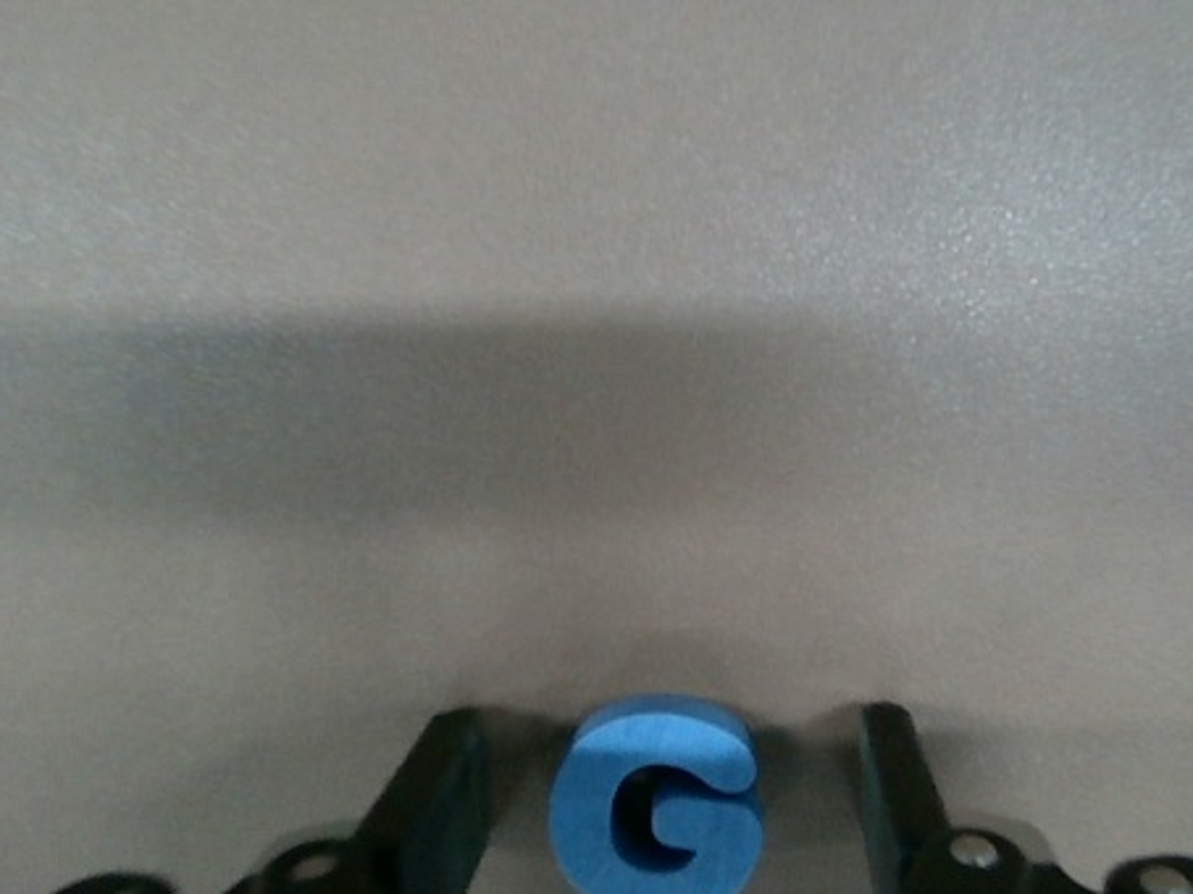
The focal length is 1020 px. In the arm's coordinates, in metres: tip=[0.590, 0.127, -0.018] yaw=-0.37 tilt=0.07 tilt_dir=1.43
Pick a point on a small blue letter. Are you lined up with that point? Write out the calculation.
Small blue letter: at (655, 824)
Where the gripper would land: (671, 753)
Offset right in the picture ≈ -0.001 m
Offset up in the picture ≈ -0.003 m
Picture right, in the arm's axes = (cos(yaw), sin(yaw)) = (cos(-0.37), sin(-0.37)) = (0.932, -0.362)
Picture up, in the arm's axes = (-sin(yaw), cos(yaw)) = (0.362, 0.932)
Move = offset right * picture right + offset up * picture up = -0.001 * (0.932, -0.362) + (-0.003) * (0.362, 0.932) = (-0.002, -0.002) m
Goal = tip + move = (0.590, 0.127) + (-0.002, -0.002) = (0.588, 0.125) m
Distance to move = sqrt((-0.002)^2 + (-0.002)^2) = 0.003 m
Lined up (within 0.02 m)? 0.003 < 0.02, so yes
